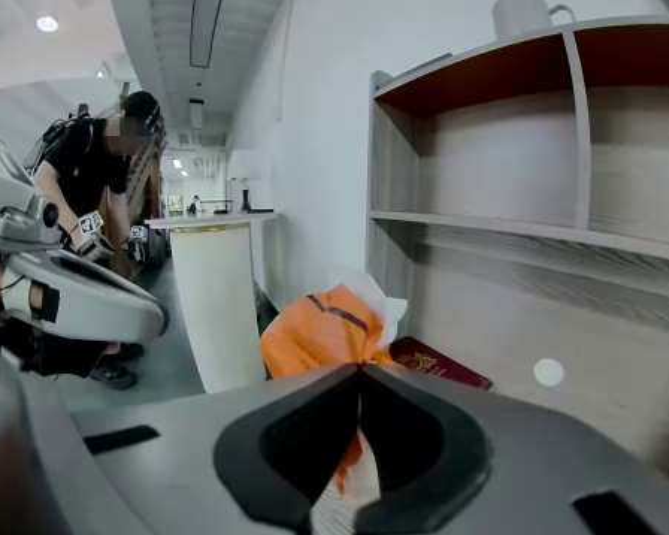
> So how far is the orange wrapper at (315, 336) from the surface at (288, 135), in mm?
Estimated: 1212 mm.
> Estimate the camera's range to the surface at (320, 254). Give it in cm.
88.7 cm, roughly.
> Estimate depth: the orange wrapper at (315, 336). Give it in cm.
Approximately 13.8 cm.
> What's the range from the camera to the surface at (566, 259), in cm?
Its depth is about 21.4 cm.
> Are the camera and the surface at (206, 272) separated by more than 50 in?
no
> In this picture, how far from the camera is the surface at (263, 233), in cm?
170.7 cm, roughly.
